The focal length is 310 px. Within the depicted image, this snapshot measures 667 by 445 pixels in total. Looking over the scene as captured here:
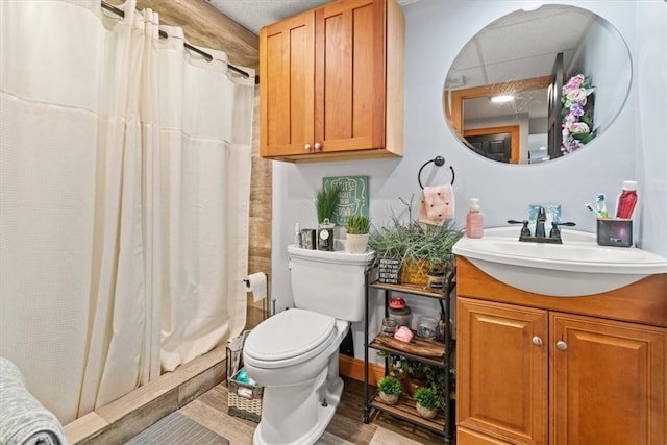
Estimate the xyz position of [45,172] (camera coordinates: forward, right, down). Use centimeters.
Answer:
(132, -123, -21)

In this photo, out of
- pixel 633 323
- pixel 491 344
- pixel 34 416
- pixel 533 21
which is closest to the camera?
pixel 34 416

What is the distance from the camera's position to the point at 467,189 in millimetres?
1625

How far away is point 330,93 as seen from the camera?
1644mm

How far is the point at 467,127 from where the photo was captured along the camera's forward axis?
1.63 metres

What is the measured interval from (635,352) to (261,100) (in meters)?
2.01

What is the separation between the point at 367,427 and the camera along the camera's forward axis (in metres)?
1.54

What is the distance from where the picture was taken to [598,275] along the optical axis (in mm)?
972

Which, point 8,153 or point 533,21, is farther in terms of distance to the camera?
point 533,21

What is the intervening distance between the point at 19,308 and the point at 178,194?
0.86 meters

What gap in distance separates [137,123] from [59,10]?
1.65 feet

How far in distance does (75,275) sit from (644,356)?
216cm

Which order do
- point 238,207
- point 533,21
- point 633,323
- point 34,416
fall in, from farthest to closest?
point 238,207 → point 533,21 → point 633,323 → point 34,416

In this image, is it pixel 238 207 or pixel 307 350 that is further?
pixel 238 207

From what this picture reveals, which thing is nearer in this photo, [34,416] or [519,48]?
[34,416]

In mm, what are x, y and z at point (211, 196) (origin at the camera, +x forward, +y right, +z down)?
(2070, -816, -174)

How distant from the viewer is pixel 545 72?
58.3 inches

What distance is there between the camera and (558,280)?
40.6 inches

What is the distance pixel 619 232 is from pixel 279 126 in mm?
1672

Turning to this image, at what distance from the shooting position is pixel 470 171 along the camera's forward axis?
1.62 meters

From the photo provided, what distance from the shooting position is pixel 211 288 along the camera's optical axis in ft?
6.82

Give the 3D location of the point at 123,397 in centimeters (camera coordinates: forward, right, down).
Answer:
(154, -104, 87)

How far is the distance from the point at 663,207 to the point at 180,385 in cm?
224
